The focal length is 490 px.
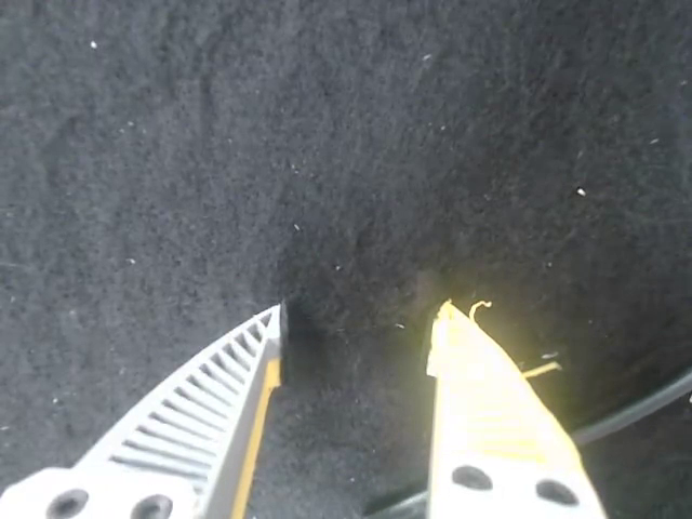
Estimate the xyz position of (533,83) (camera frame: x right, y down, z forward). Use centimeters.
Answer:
(4.4, -3.7, 10.8)

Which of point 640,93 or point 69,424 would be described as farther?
point 69,424

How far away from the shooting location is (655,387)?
12.1cm

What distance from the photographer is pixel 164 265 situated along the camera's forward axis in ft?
0.392

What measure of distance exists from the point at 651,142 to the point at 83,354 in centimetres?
14.4

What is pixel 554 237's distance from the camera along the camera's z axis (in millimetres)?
115

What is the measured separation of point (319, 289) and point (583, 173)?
6.6 cm

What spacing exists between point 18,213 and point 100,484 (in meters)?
0.078

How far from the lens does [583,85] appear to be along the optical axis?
10.8 cm

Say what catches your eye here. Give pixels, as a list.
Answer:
- black cable (638, 406)

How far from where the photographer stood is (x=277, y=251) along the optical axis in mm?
118

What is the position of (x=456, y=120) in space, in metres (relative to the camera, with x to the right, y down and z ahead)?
(0.028, -0.030, 0.110)

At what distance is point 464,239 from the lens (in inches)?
4.56

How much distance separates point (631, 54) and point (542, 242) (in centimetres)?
4.4

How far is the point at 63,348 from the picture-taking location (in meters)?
0.125

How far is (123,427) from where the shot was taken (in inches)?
3.26
